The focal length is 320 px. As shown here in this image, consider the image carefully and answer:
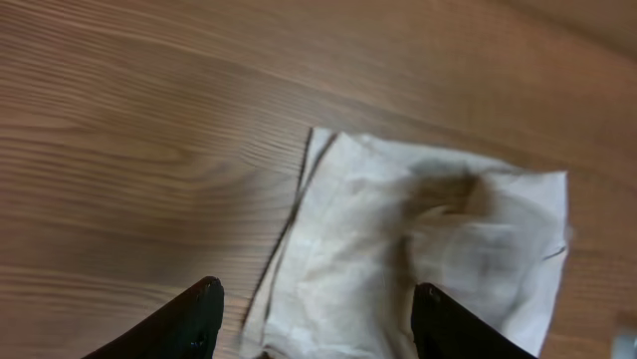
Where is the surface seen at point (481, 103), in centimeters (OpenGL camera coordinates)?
(18.5, 8.9, -36.9)

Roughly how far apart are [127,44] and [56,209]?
0.501 ft

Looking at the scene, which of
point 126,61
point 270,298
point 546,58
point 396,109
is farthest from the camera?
point 546,58

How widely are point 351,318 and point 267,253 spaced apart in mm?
115

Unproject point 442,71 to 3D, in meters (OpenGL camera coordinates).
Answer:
(0.135, 0.120, -0.354)

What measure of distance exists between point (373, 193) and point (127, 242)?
237 mm

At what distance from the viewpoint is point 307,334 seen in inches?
12.92

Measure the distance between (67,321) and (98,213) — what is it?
96 mm

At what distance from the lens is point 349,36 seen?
32.6 centimetres

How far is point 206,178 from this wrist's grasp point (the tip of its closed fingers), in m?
0.23

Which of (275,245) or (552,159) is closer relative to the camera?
(275,245)

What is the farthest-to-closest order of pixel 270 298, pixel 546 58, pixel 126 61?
pixel 546 58, pixel 270 298, pixel 126 61

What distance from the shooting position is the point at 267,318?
31.8 cm

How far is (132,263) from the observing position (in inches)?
11.23

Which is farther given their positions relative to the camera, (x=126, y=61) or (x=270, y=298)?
(x=270, y=298)

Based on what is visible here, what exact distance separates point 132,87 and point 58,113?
0.203 feet

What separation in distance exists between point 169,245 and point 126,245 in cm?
3.5

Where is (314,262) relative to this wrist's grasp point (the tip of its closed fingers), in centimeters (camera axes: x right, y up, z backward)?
(-0.5, -4.9, -23.2)

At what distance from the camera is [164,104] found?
0.29m

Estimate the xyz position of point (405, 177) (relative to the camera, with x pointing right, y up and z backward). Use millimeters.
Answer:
(92, 4, -349)

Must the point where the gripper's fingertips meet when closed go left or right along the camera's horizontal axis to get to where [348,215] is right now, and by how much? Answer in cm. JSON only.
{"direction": "right", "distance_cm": 3.1}

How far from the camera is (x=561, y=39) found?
394 mm

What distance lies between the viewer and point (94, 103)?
27.2 centimetres

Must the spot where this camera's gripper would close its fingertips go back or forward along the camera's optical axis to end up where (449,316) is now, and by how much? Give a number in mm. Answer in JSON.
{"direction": "back", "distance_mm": 24}

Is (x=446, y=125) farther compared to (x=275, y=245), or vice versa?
(x=446, y=125)

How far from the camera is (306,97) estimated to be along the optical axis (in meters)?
0.32

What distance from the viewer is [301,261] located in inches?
12.74
